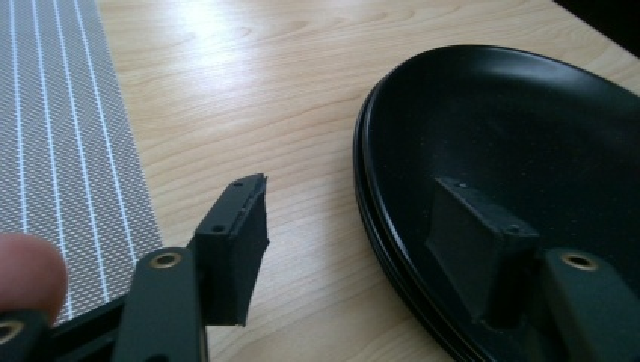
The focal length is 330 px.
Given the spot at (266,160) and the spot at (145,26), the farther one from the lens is the spot at (145,26).
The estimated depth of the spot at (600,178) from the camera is 19.7 centimeters.
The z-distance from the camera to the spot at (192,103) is 20.2 centimeters.
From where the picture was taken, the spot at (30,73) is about 19.4 centimeters away.
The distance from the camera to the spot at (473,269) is 7.7 centimeters.
